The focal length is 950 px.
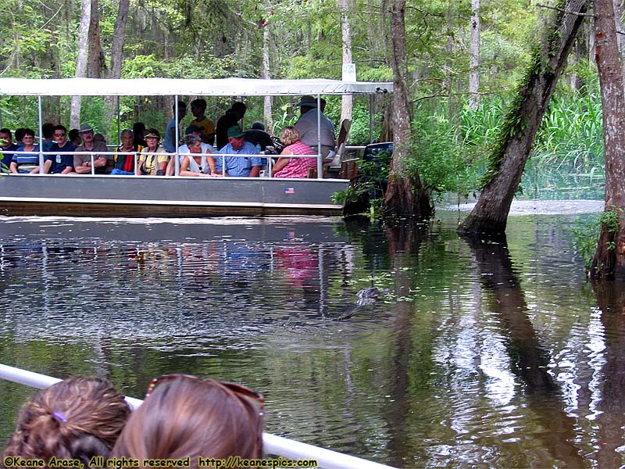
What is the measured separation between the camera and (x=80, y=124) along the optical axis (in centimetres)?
2600

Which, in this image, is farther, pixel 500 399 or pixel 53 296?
pixel 53 296

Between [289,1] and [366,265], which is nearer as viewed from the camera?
[366,265]

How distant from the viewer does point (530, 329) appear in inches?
325

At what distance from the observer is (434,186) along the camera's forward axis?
16.5 meters

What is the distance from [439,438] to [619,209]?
5278 mm

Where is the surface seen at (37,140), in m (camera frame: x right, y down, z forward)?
(-5.80, -1.99, 20.00)

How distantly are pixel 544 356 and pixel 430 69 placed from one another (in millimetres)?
17289

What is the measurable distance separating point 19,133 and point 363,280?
1078 cm

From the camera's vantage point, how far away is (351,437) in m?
5.50

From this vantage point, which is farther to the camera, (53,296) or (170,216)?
(170,216)

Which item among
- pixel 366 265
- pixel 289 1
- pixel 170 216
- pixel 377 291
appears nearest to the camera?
pixel 377 291

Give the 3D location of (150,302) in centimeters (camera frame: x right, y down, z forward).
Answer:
(-165, 69, 962)

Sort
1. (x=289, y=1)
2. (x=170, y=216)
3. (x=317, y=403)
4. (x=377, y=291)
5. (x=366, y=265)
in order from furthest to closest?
(x=289, y=1)
(x=170, y=216)
(x=366, y=265)
(x=377, y=291)
(x=317, y=403)

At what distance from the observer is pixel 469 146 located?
18.4 meters

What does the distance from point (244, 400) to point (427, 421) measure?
4.21 metres

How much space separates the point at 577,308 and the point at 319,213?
8.67m

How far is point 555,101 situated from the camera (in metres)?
13.9

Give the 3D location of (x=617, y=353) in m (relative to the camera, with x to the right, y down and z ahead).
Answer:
(2.36, 0.92, 7.33)

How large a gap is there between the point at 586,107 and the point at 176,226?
1659 centimetres

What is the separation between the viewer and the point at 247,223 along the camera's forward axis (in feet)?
54.1

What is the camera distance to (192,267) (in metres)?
11.8

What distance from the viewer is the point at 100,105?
92.4 feet
